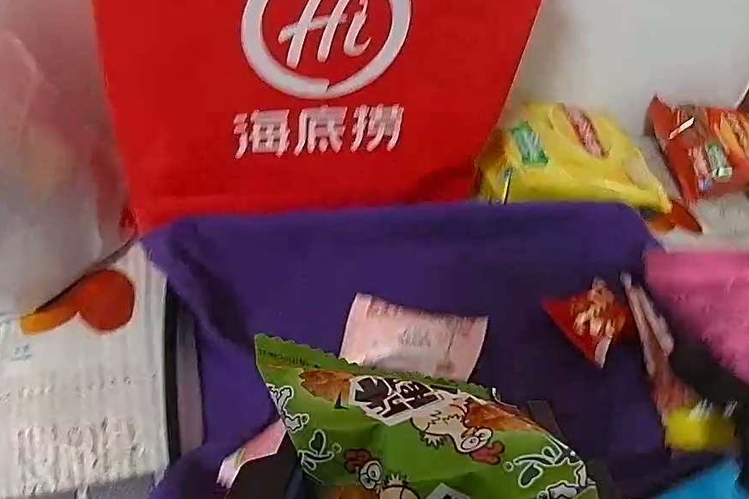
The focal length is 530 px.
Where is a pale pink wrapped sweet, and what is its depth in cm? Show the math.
Position in the image: (411, 324)
Edge pixels: (346, 327), (479, 353)
Span in pixels = √((479 − 346)² + (353 − 327)²) = 136 px
Real span ≈ 7.5 cm
Distance = focal length × real span / span in pixels = 530 × 7.5 / 136 = 29.2 cm
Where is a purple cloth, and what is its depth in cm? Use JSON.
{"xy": [431, 260], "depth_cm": 33.9}
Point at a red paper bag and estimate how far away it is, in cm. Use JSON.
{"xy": [321, 21], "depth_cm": 22.7}
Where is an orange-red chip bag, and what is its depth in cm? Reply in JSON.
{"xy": [713, 146], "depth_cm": 47.9}
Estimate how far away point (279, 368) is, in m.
0.098
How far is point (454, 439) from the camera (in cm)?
8.2
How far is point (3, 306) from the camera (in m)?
0.237
